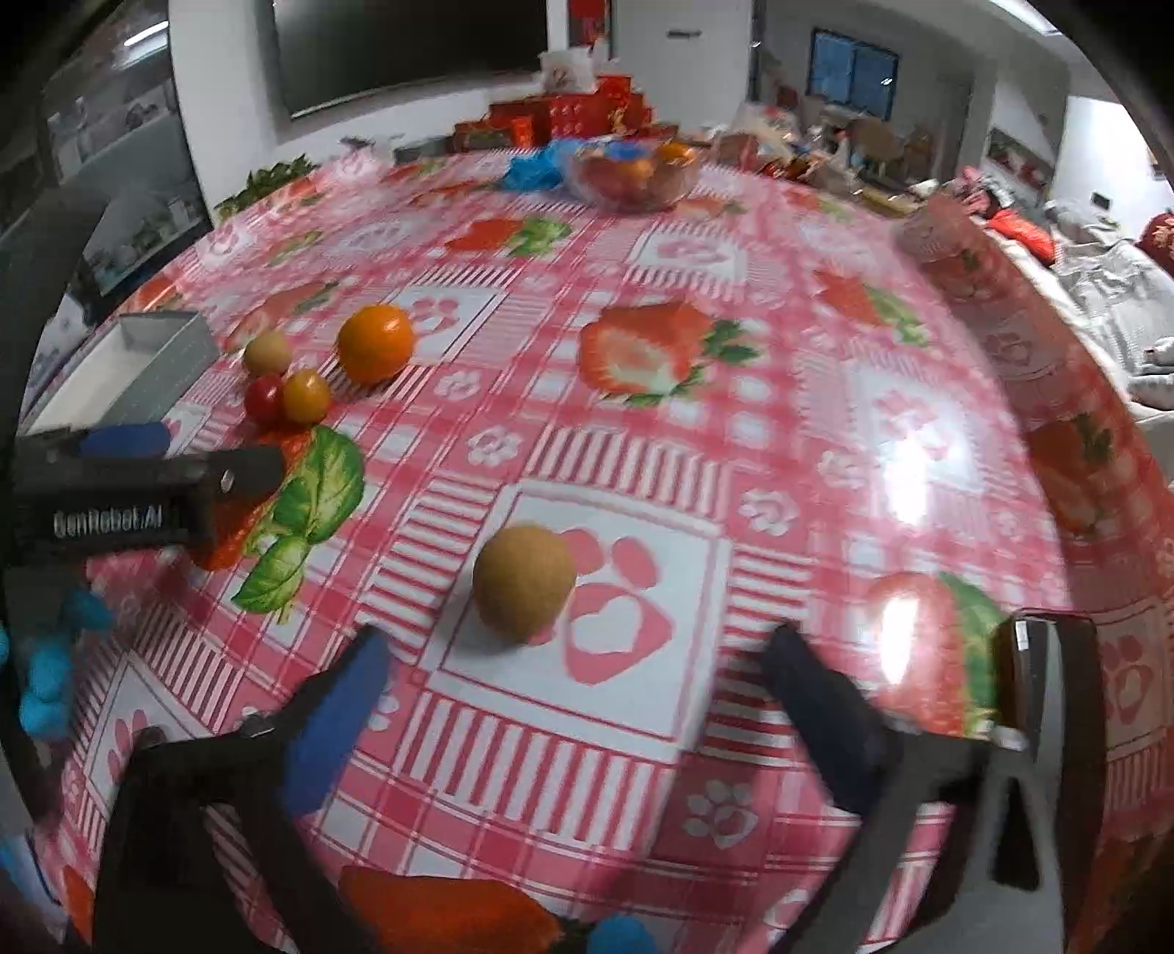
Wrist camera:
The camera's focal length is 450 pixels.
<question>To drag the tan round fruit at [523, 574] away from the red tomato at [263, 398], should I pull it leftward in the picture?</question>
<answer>No</answer>
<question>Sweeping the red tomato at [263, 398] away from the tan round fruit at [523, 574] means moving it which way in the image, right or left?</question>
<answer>Left</answer>
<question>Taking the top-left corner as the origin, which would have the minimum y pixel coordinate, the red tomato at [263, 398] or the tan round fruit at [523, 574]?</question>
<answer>The red tomato</answer>
